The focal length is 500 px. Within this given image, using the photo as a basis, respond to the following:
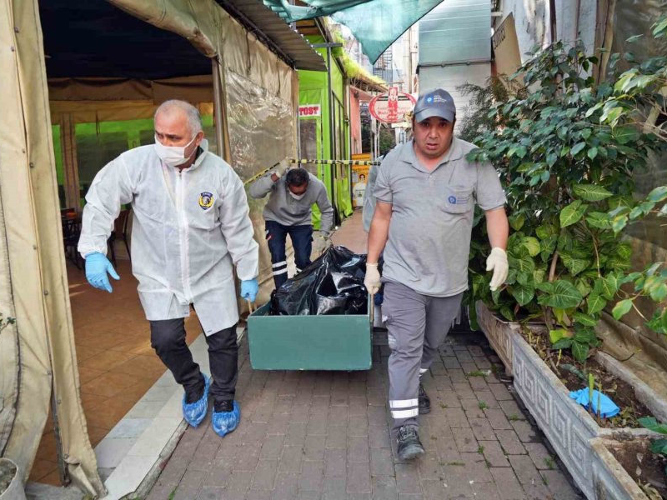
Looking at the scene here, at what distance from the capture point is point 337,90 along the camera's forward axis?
41.9 feet

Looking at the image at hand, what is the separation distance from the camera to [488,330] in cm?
395

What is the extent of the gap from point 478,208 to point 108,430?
2.82 metres

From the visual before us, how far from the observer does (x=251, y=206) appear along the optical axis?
5.59m

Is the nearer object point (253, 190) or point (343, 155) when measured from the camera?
point (253, 190)

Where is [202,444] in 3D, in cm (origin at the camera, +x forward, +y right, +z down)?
(290, -77, 114)

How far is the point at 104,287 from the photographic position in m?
2.53

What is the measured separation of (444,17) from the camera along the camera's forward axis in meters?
8.60

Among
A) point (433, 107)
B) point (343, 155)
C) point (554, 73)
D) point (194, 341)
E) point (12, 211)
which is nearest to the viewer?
point (12, 211)

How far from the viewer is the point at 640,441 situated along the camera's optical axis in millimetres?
2146

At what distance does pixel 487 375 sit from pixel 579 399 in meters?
1.14

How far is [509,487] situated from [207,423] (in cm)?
178

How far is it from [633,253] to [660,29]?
1.69 metres

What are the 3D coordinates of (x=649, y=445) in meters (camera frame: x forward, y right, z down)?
(2.14, 1.34, 0.83)

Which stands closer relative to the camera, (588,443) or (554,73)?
(588,443)

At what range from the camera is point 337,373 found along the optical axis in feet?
12.4

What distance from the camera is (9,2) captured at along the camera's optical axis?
201cm

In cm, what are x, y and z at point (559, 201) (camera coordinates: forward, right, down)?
(326, 147, -32)

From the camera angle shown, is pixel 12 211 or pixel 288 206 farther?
pixel 288 206

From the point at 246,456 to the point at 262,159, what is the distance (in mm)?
3779

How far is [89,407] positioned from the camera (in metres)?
3.35

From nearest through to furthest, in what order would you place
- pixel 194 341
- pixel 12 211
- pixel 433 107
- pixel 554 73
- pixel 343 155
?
pixel 12 211, pixel 433 107, pixel 554 73, pixel 194 341, pixel 343 155

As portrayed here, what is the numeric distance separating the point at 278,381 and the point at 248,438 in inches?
30.1
